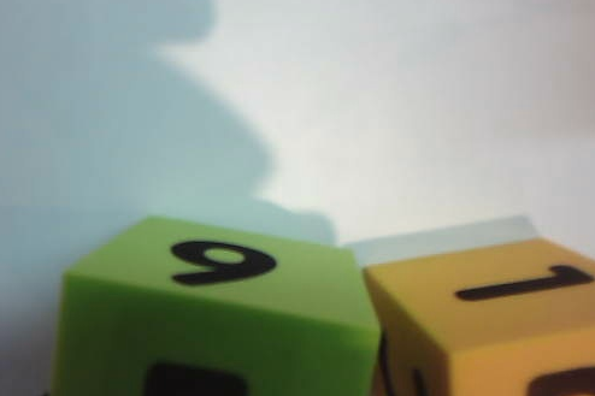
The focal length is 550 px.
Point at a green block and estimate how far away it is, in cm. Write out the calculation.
Pixel: (214, 359)
Opposite edges: (57, 351), (376, 351)
Span in the image = 376 − 57 = 319 px
Actual span ≈ 5.0 cm
Distance from the camera = focal length × actual span / span in the image = 550 × 5.0 / 319 = 8.6 cm
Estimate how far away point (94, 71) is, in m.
0.13
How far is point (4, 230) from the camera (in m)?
0.13
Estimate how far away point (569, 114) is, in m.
0.14
